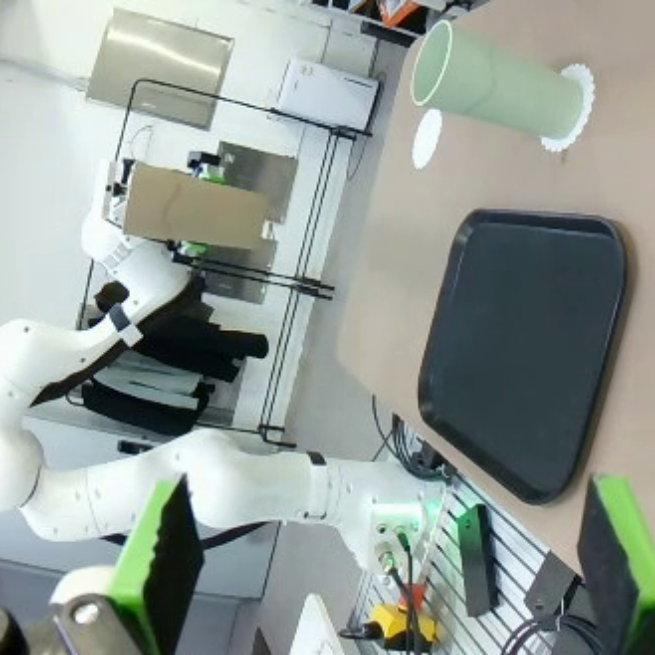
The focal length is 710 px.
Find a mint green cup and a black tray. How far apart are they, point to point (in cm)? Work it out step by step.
Mint green cup: at (462, 72), depth ≈ 63.9 cm
Black tray: at (512, 379), depth ≈ 70.3 cm
Offset across the image ≈ 29.9 cm
Depth offset = 70.3 - 63.9 = 6.4 cm
Distance = sqrt(offset across the image^2 + depth offset^2) = sqrt(29.9^2 + 6.4^2) = 30.6 cm
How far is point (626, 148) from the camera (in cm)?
60.2
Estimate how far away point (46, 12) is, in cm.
411.2
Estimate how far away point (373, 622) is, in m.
1.03
